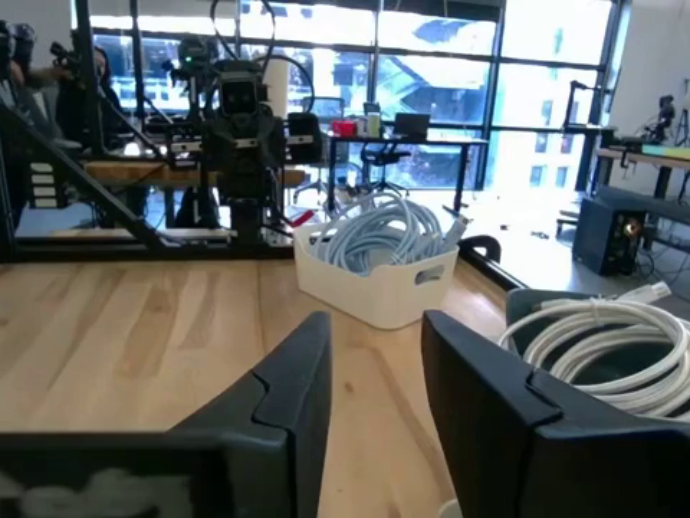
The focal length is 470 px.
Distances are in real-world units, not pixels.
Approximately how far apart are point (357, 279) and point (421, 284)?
0.248 ft

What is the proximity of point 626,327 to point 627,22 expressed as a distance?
15.215 ft

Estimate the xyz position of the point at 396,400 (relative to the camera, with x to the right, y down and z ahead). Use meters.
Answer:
(0.044, 0.122, 0.404)

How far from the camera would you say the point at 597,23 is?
4225 millimetres

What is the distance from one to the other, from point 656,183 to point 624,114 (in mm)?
817

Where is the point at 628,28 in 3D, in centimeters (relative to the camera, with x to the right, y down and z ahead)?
(241.2, -196.0, 393.2)

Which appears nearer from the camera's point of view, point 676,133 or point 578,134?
point 676,133

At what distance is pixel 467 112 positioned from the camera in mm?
4388

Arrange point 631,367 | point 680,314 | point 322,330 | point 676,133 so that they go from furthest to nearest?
1. point 676,133
2. point 680,314
3. point 631,367
4. point 322,330

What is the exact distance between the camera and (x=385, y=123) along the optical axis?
12.862ft

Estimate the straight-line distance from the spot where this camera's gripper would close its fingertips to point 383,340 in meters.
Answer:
0.409

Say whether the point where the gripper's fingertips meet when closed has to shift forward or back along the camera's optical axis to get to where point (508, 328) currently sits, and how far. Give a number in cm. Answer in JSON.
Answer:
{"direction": "forward", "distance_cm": 32.2}

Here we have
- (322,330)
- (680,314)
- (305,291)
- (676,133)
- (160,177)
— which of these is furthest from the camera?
(676,133)

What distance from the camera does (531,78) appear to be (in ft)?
14.236

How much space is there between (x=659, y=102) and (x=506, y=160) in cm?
131.1

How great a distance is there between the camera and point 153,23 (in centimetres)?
353.6

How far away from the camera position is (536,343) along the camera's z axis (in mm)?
414

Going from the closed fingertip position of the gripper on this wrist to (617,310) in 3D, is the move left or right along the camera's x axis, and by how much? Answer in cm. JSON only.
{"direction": "right", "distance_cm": 22.1}

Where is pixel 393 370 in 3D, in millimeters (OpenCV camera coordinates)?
(47, 108, 453)

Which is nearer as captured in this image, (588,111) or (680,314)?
(680,314)

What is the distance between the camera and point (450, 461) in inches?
3.74

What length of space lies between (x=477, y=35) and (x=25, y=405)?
4625mm

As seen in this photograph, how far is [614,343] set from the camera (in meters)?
0.401

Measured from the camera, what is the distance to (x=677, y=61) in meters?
3.674

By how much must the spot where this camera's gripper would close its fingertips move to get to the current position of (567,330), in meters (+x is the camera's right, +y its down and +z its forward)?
(0.189, 0.045, 0.308)

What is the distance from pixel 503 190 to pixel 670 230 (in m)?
1.516

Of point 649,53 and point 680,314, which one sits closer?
point 680,314
